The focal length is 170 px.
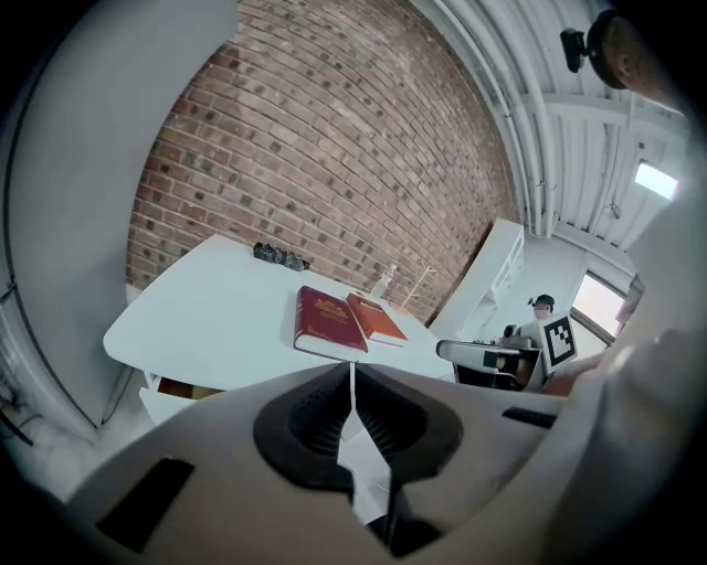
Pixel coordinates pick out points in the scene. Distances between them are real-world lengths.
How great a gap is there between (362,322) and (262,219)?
1.860 feet

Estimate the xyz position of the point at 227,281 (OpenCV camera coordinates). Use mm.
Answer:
(-308, -4, 358)

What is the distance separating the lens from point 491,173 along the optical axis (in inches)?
40.91

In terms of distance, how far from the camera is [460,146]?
2.646ft

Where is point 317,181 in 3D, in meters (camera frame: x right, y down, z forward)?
(-0.143, -0.429, 0.630)

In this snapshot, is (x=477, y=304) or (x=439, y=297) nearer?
(x=477, y=304)

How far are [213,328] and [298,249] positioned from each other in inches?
21.87

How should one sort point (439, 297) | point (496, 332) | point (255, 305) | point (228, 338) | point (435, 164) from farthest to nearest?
point (496, 332), point (439, 297), point (435, 164), point (255, 305), point (228, 338)

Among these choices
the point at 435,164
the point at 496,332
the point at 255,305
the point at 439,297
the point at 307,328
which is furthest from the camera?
the point at 496,332

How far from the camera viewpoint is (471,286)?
1324mm

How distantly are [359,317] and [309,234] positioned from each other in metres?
0.432

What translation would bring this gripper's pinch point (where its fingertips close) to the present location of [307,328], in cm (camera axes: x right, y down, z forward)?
(-9.3, 3.3, 20.0)

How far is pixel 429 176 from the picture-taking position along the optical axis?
32.62 inches

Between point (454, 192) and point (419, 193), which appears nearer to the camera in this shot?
point (419, 193)

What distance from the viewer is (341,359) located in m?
0.341

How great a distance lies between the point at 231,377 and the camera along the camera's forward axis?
184mm

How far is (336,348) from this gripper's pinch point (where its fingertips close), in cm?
23.2

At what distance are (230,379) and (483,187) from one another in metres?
1.811

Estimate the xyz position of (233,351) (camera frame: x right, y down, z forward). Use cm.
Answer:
(-18.7, 10.8, 22.1)

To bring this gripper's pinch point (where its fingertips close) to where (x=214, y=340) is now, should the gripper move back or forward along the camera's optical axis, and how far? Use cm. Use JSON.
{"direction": "forward", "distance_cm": 10.5}

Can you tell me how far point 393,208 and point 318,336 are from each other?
79.1 centimetres

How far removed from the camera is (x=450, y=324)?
1.372 metres

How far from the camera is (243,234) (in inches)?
23.72

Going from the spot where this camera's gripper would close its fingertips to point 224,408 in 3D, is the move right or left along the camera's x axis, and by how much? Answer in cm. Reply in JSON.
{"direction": "left", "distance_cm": 5.5}

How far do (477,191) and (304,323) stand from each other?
1.573 metres

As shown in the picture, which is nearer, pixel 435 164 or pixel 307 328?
pixel 307 328

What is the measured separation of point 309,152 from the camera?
1.838 ft
